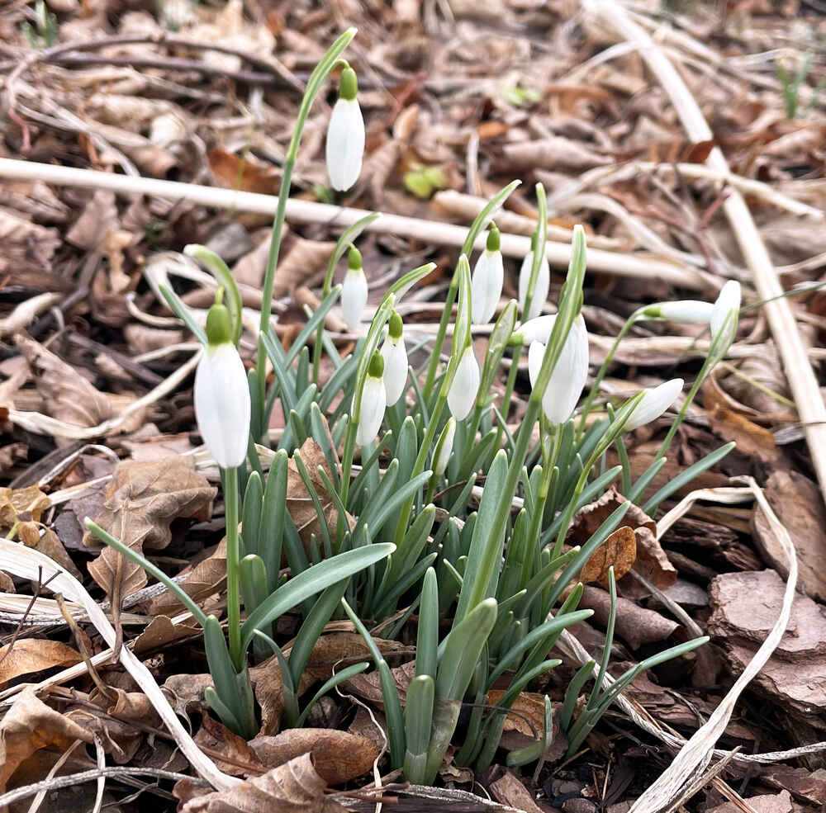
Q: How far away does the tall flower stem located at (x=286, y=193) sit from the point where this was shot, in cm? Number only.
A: 27.1
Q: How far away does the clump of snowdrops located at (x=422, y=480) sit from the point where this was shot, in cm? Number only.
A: 24.7
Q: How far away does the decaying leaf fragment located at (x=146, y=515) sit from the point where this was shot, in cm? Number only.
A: 29.2
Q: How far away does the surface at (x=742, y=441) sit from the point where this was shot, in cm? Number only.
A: 36.7
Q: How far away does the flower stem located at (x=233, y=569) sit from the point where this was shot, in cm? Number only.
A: 23.0
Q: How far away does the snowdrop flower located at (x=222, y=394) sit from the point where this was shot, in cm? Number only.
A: 20.6
